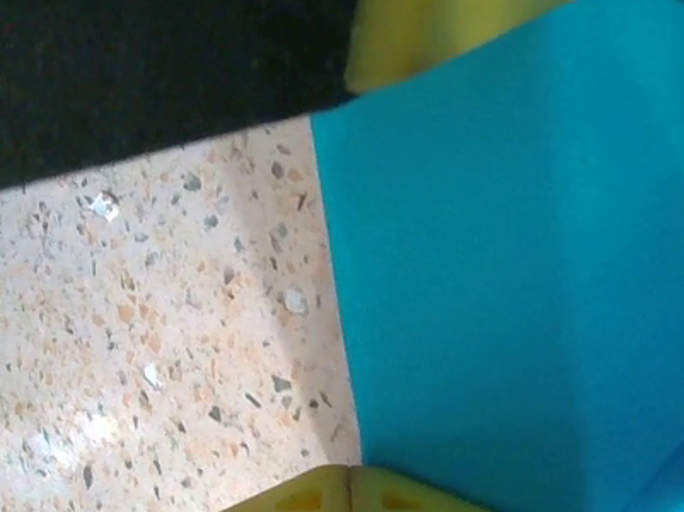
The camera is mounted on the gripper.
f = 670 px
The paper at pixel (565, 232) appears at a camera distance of 0.070 m.
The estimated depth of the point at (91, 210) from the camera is 0.136 m.
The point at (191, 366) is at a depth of 0.118 m.
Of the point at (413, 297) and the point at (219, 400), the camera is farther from the point at (219, 400).
